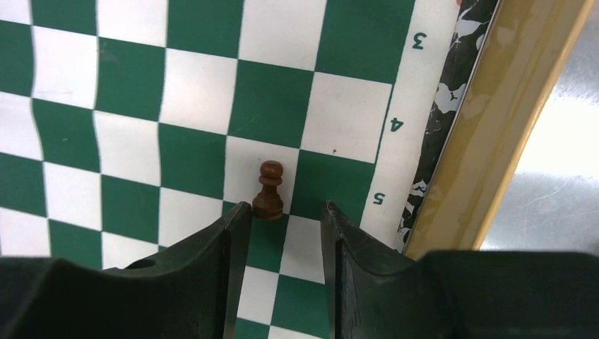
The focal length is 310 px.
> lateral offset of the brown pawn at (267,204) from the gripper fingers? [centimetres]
left by 0.8 cm
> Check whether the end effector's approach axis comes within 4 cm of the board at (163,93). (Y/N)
N
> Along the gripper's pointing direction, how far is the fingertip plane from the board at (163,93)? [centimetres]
4.8 cm
